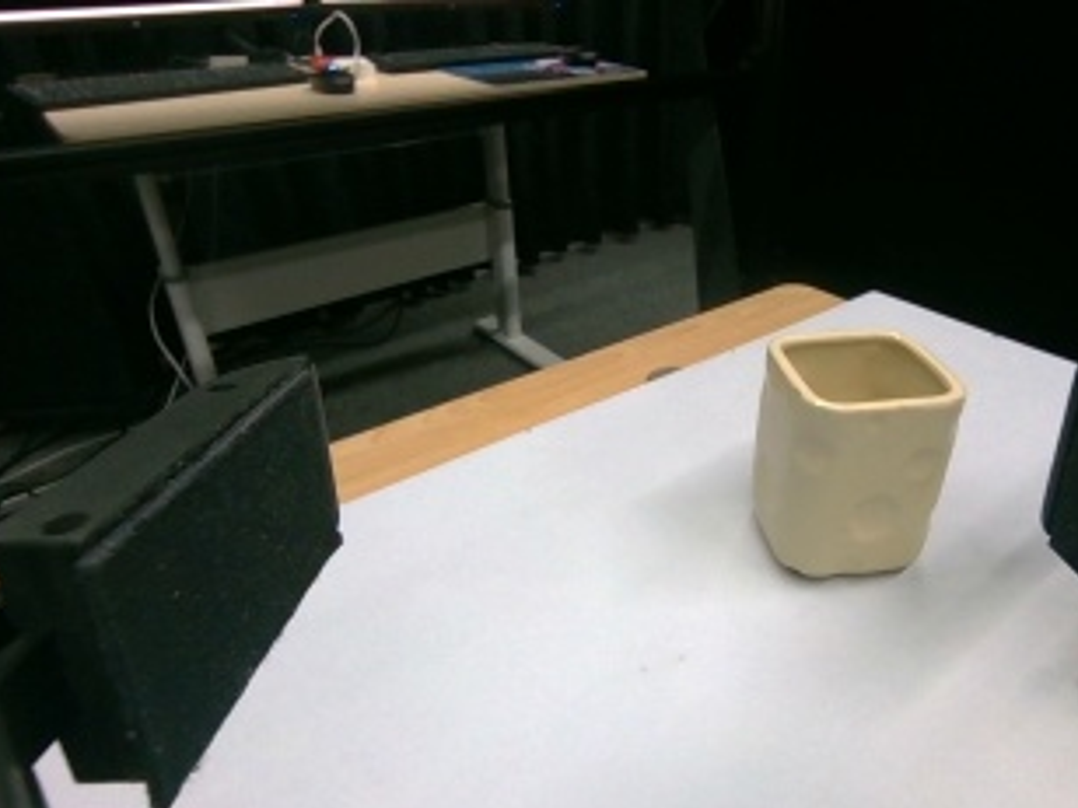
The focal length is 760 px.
The physical width of the cup comes out to 0.099 metres.
